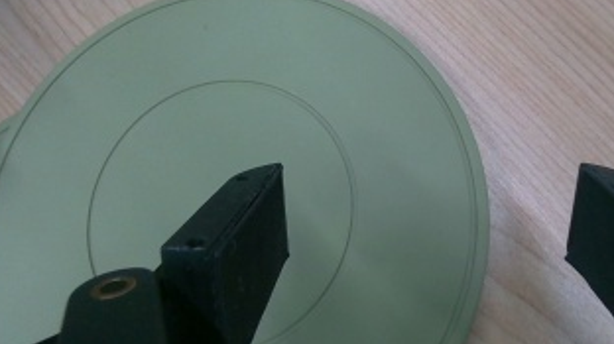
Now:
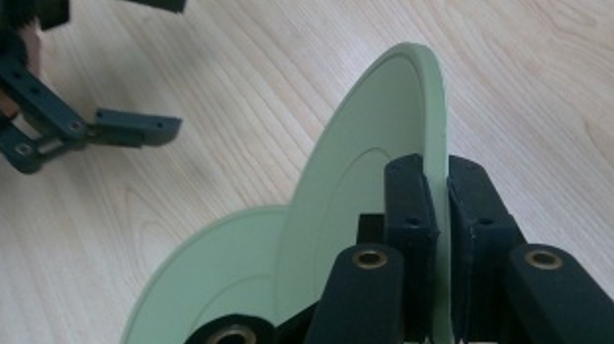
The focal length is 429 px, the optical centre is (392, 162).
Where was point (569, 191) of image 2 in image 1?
[567, 34]
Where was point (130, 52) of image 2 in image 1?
out of view
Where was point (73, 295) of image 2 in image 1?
out of view
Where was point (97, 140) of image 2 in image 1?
moved
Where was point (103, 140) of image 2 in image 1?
moved
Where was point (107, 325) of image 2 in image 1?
out of view
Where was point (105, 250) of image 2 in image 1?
out of view
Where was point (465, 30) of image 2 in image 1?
out of view
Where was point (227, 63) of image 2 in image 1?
out of view
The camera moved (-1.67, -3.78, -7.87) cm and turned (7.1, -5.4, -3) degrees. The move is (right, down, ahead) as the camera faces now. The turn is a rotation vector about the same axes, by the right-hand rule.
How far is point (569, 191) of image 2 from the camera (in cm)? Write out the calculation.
Same point in image 1: (567, 34)
Lens distortion: small
Corrected for the turn = (567, 34) rotated by (-7.1, 5.4, 3) degrees = (616, 96)
Parallax in y = 96 - 191 = -95 px
Pixels from centre = 96 - 162 = -66 px
Depth = (focal length × move down - pixels from centre × move ahead) / parallax = (429 × (-3.78) - (-66) × (-7.87)) / (-95) = (-1621.62 - 519.42) / (-95) = -2141.04 / (-95) = 22.5 cm
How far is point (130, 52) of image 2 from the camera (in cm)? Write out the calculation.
Same point in image 1: out of view, so can't triangulate
Estimated depth ≈ 30.8 cm
